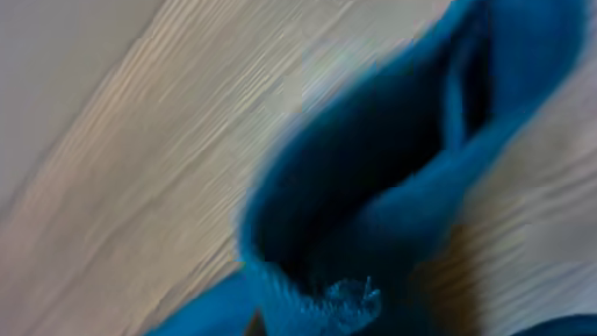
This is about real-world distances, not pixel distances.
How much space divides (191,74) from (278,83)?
106 millimetres

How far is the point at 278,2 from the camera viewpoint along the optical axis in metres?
0.366

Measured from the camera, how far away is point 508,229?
0.934 feet

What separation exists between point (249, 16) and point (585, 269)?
35.7 centimetres

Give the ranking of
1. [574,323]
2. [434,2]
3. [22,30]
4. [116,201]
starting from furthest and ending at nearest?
1. [116,201]
2. [22,30]
3. [434,2]
4. [574,323]

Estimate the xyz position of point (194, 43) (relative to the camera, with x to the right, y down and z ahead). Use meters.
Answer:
(-0.112, -0.134, 0.406)

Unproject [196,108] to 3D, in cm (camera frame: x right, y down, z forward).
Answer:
(-10.9, -6.3, 40.4)

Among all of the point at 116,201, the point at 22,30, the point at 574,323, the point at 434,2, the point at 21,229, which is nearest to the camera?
the point at 574,323

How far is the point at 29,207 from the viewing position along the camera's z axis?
0.517m

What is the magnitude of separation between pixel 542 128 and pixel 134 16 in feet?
1.366

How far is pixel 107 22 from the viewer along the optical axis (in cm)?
40.7

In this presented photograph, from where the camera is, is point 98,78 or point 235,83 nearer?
point 235,83

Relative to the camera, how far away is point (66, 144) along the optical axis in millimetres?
487

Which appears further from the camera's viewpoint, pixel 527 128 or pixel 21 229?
pixel 21 229

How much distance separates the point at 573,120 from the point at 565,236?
84 millimetres

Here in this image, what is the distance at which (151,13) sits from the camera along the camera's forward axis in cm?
42.8

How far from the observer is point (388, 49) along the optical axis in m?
0.323

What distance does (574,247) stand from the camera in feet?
0.879

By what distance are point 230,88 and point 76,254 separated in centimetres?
30.2

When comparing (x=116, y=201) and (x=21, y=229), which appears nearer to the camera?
(x=116, y=201)

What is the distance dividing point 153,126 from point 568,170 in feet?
1.297

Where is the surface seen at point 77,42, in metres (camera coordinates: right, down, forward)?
(-0.239, -0.136, 0.405)

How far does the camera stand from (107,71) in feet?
1.503
